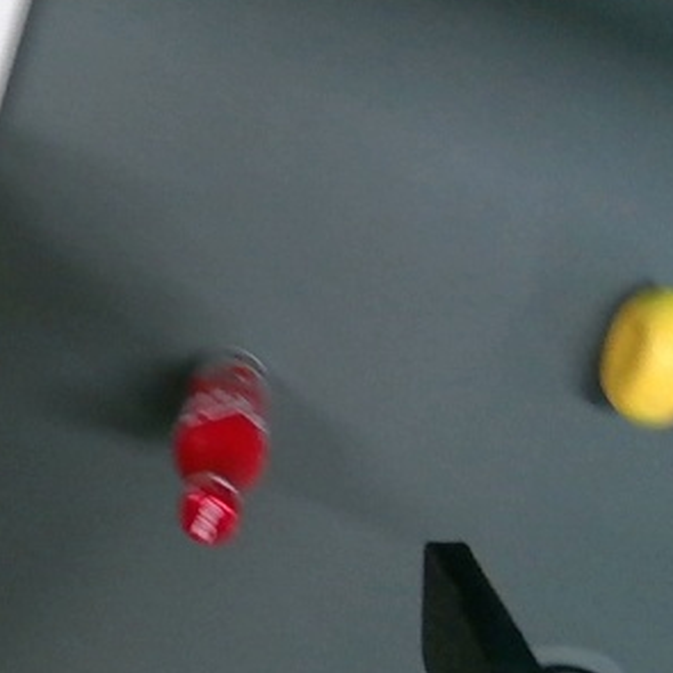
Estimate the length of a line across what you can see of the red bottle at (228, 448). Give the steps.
Real size: about 5.3 cm
Endpoints: (174, 448), (268, 448)
Size in pixels = 268 - 174 = 94 px
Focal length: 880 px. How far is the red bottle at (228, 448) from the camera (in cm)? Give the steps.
Depth = focal length * real size / size in pixels = 880 * 5.3 / 94 = 49.6 cm
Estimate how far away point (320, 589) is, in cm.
64.0
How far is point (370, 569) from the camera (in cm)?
63.3
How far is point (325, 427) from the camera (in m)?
0.613
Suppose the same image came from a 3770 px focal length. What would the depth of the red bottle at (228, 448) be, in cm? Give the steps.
Depth = focal length * real size / size in pixels = 3770 * 5.3 / 94 = 212.6 cm
